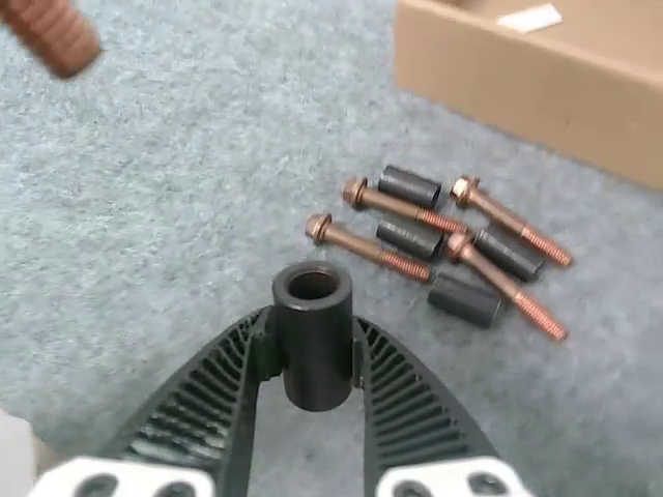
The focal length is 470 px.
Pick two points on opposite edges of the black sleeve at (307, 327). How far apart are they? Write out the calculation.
Real span ~ 4.2 cm
Opposite edges: (307, 261), (307, 410)
Span in the image = 410 - 261 = 149 px
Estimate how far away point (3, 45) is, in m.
0.401
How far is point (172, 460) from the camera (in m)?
0.080
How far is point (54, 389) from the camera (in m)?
0.247
